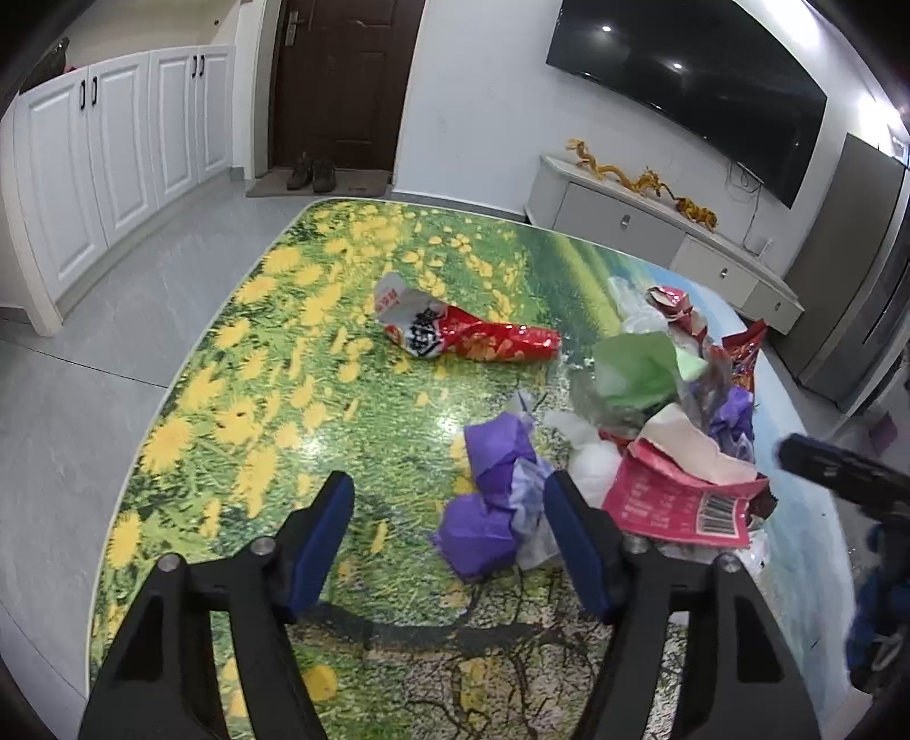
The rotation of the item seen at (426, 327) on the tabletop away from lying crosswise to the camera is 4°.
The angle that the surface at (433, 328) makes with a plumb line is 62°.
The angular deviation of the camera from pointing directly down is 44°.
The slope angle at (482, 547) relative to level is 51°.
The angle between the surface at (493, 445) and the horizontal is 38°.
